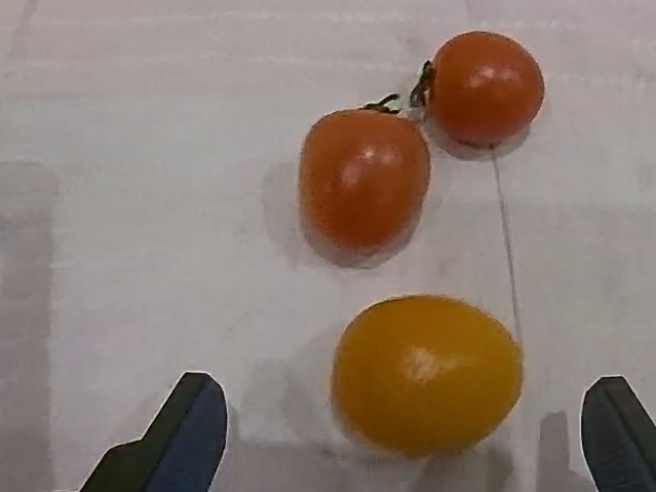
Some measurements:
- the orange fruit @ column 424, row 375 width (real): 3.8 cm
- the orange fruit @ column 424, row 375 z-depth: 11.6 cm
